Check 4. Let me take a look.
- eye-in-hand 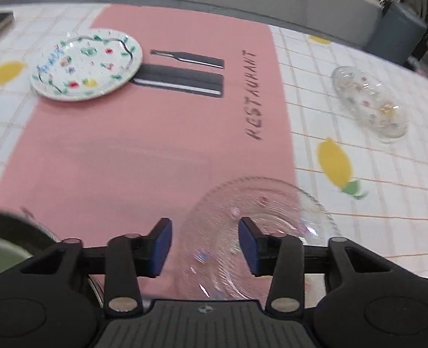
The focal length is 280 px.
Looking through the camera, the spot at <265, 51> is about 0.383 m away.
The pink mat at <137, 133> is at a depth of 0.263 m.
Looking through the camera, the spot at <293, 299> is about 0.064 m away.
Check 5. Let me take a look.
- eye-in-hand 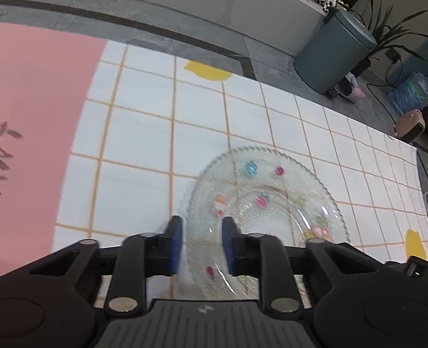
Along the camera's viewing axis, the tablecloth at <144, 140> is 0.189 m out.
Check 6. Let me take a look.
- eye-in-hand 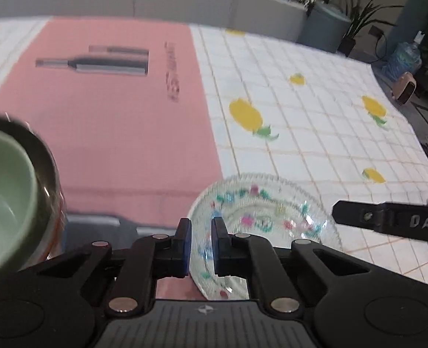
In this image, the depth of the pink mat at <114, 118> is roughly 0.298 m.
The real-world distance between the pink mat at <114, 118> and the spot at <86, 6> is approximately 1.309 m.
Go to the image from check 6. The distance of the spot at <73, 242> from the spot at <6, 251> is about 0.102 m.
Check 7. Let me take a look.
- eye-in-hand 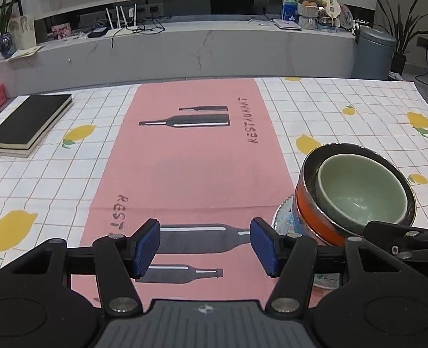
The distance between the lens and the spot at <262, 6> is 1.579 m.
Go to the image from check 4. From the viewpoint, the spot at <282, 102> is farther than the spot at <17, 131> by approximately 0.092 m.
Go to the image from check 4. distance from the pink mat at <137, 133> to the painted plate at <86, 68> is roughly 0.120 m
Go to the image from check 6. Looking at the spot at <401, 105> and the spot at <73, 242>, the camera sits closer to the spot at <73, 242>.
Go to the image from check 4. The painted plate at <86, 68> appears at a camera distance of 0.290 m.
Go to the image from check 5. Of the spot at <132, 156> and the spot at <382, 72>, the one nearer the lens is the spot at <132, 156>.
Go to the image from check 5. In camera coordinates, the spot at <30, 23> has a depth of 0.673 m.
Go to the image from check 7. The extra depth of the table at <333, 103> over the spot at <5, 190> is 0.195 m.
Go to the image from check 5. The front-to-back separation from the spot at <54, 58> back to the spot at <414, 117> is 1.238 m.
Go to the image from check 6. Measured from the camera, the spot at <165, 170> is 0.274 m away.
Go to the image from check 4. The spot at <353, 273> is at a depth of 0.072 m.
